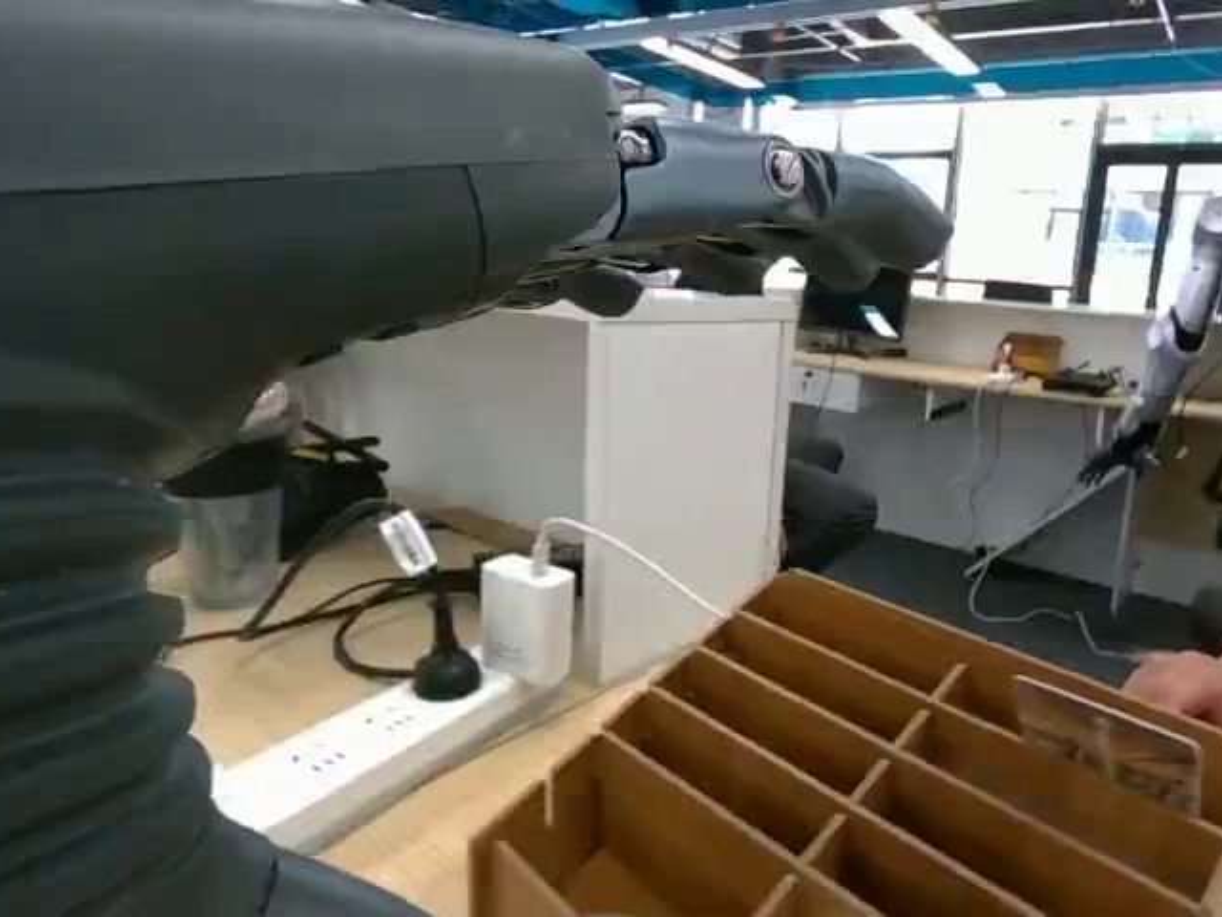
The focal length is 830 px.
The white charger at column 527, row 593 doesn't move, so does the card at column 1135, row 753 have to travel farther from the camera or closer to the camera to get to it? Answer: Farther.
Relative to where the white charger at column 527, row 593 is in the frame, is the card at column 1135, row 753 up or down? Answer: Down.
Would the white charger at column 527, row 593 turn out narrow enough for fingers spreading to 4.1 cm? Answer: No.
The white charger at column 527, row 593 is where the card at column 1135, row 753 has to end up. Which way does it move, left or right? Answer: Left.
